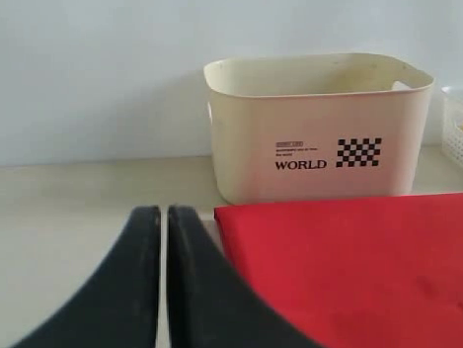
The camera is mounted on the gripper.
> Find the cream bin and give the pixel. If something is missing from the image, reply "missing".
(317, 129)
